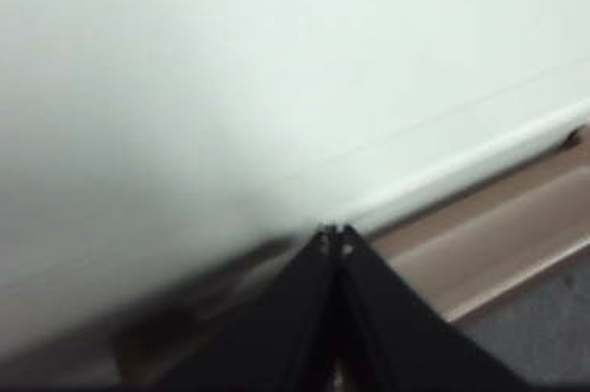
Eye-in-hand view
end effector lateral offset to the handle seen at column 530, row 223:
right by 1.8 in
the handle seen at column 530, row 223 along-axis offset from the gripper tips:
1.7 in
